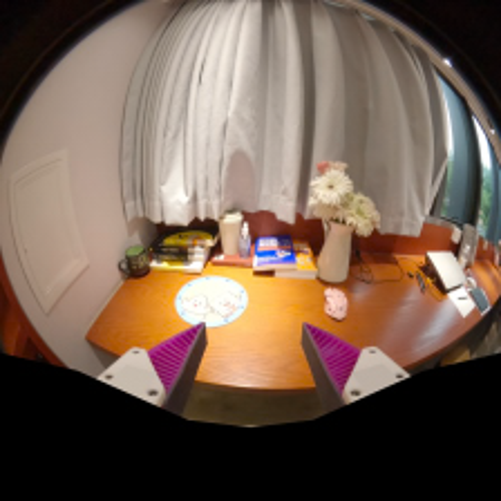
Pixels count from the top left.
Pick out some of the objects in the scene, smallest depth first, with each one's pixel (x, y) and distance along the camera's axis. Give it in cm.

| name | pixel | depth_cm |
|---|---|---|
| white flower | [332, 186] | 48.4 |
| white flower | [361, 213] | 48.4 |
| pink scrunchie | [334, 300] | 51.2 |
| white flower | [323, 211] | 53.0 |
| round white placemat | [211, 300] | 56.3 |
| white vase | [334, 258] | 60.5 |
| dark green mug | [135, 265] | 60.7 |
| black cable | [365, 276] | 66.0 |
| white cup | [231, 222] | 66.8 |
| clear plastic bottle | [244, 238] | 68.4 |
| yellow book | [159, 265] | 68.7 |
| yellow book | [305, 258] | 70.1 |
| blue book | [271, 253] | 70.2 |
| yellow book | [186, 238] | 72.4 |

